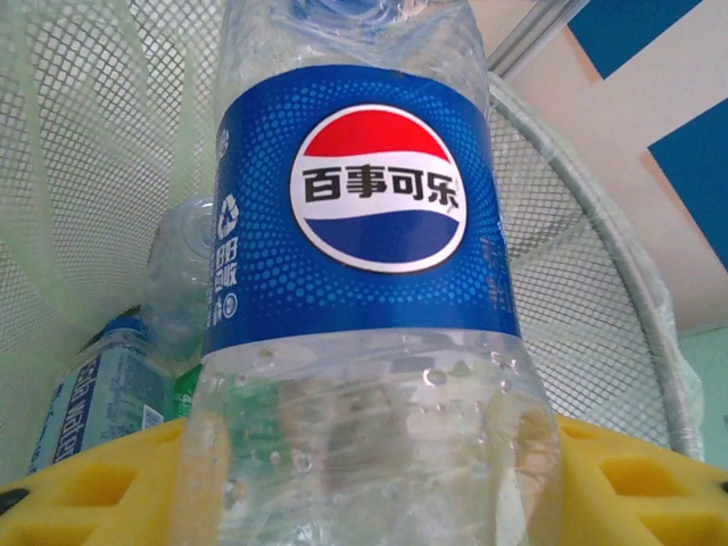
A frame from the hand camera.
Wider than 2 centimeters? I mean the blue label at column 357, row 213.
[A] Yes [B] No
A
